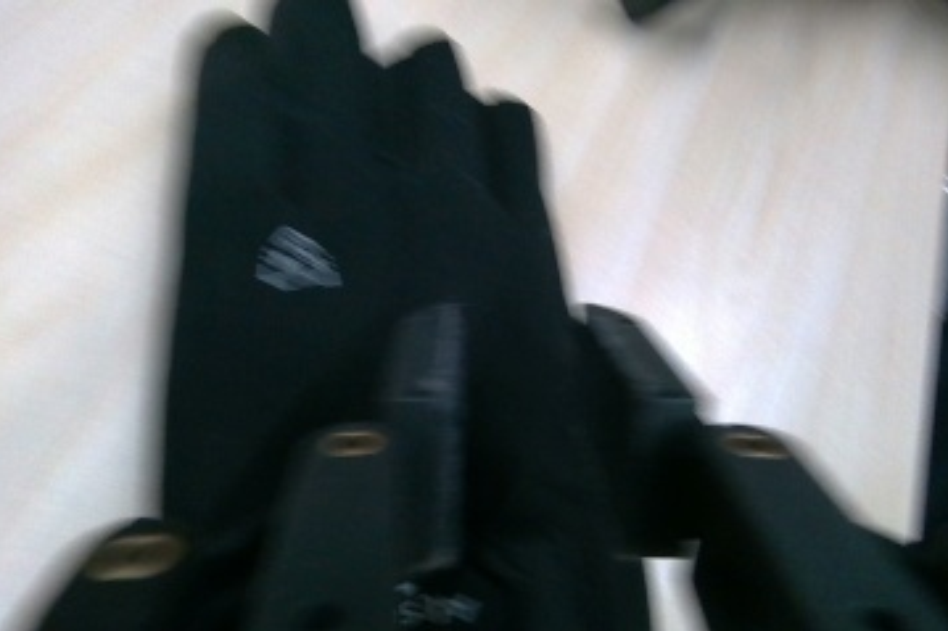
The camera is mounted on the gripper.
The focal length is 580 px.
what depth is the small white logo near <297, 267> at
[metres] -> ~0.157m
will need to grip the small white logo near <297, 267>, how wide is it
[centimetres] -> ~1.5cm
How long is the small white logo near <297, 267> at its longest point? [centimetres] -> ~2.4cm
